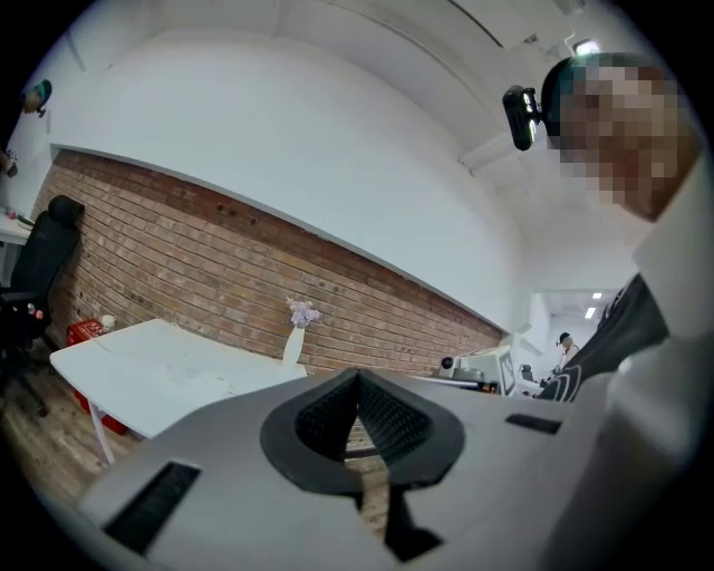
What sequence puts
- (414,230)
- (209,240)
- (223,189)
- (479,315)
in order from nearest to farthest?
(223,189)
(209,240)
(414,230)
(479,315)

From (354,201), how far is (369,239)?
0.219 m

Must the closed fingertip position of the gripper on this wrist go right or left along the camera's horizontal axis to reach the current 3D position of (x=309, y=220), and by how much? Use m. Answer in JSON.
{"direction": "left", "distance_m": 0.227}

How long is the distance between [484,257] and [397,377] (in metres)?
1.814

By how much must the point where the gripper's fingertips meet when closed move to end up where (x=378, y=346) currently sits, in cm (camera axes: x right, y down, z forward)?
(13.3, 34.4, 93.8)

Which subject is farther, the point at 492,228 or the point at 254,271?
the point at 492,228

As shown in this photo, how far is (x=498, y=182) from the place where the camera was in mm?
1572

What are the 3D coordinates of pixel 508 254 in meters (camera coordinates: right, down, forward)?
(1.944, -0.390, 1.723)

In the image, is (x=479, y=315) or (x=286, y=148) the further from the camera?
(x=479, y=315)

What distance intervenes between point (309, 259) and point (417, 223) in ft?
2.330

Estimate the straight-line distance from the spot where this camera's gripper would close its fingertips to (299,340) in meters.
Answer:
0.724

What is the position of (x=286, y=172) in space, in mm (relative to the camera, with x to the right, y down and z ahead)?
(-338, -541, 684)

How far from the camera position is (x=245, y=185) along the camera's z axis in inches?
23.99

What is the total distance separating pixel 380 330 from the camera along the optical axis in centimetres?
105.7

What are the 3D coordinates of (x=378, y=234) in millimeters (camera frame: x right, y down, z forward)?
(118, -274, 890)

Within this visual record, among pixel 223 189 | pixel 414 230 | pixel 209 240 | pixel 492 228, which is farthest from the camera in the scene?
pixel 492 228

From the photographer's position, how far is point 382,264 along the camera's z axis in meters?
0.967

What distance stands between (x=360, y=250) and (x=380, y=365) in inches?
29.68

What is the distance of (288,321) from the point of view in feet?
2.701

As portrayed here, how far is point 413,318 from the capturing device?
117.6 centimetres

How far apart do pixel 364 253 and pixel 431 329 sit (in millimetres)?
848

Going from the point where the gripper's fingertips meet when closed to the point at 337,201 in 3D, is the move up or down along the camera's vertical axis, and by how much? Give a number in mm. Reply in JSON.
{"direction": "up", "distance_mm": 476}

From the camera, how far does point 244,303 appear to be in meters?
0.734

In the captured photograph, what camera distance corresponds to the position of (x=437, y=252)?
1.091m

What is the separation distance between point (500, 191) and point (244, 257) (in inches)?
113.05

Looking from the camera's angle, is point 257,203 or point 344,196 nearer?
point 257,203

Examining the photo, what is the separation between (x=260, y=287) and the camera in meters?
0.770
